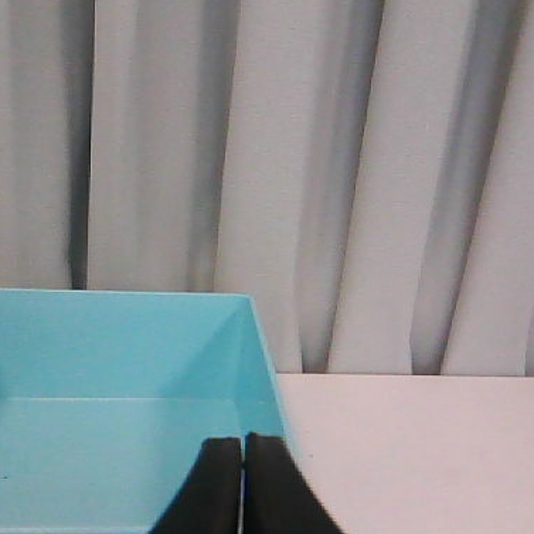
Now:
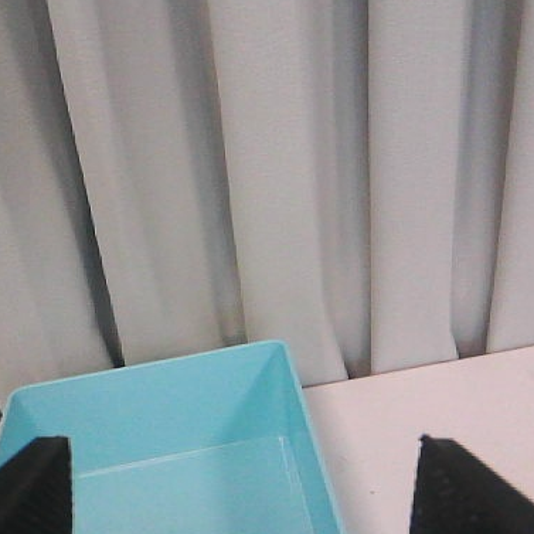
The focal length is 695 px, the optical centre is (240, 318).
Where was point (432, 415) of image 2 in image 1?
[381, 410]
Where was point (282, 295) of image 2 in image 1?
[256, 266]
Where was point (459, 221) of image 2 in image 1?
[434, 232]
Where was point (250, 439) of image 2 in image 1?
[196, 400]
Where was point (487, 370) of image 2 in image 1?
[439, 389]
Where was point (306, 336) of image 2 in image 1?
[270, 316]
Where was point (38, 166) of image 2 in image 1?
[53, 74]
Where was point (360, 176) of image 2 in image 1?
[350, 163]
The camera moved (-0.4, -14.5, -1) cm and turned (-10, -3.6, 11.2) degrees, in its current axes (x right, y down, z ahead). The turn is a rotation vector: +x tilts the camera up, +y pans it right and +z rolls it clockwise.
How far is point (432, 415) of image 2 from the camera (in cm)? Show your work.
Match in image 1: (381, 410)
Lens distortion: small
Corrected for the turn = (381, 410) rotated by (10, 3.6, -11.2) degrees = (430, 256)
Parallax in y = 256 - 415 = -159 px
Pixels from centre = 256 - 318 = -62 px
Depth = (focal length * move down - pixels from centre * move ahead) / parallax = (695 * (-14.5) - (-62) * (-1)) / (-159) = (-10077.5 - 62) / (-159) = -10139.5 / (-159) = 63.8 cm
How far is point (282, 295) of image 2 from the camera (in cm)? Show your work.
Match in image 1: (256, 266)
Lens distortion: small
Corrected for the turn = (256, 266) rotated by (10, 3.6, -11.2) degrees = (278, 135)
Parallax in y = 135 - 295 = -160 px
Pixels from centre = 135 - 318 = -183 px
Depth = (focal length * move down - pixels from centre * move ahead) / parallax = (695 * (-14.5) - (-183) * (-1)) / (-160) = (-10077.5 - 183) / (-160) = -10260.5 / (-160) = 64.1 cm
